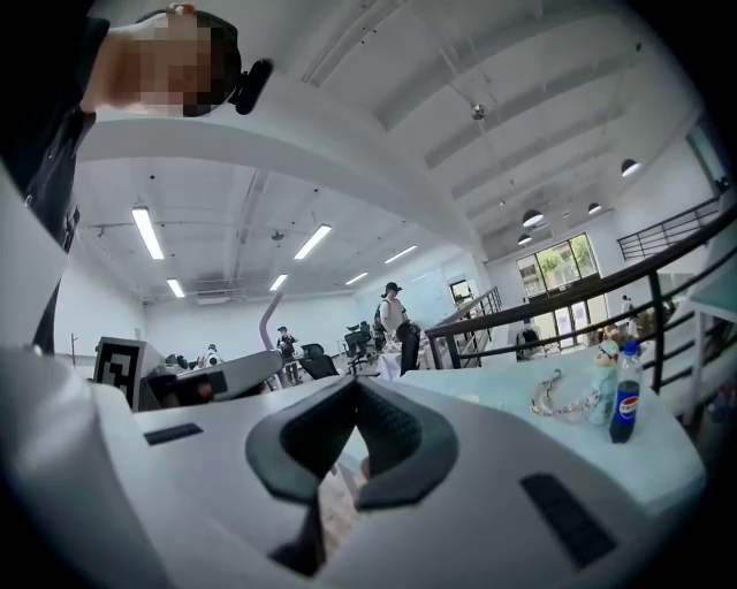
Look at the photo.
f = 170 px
Q: For this image, is the camera closer to the point at 471,261 or not, when compared with the point at 285,189?
A: no
Q: Please tell me whether the point at 311,368 or the point at 431,178 is farther from the camera.
A: point at 431,178
Q: I want to know how far the point at 472,196 is from the camera. Answer in m. Just the number.
A: 4.05
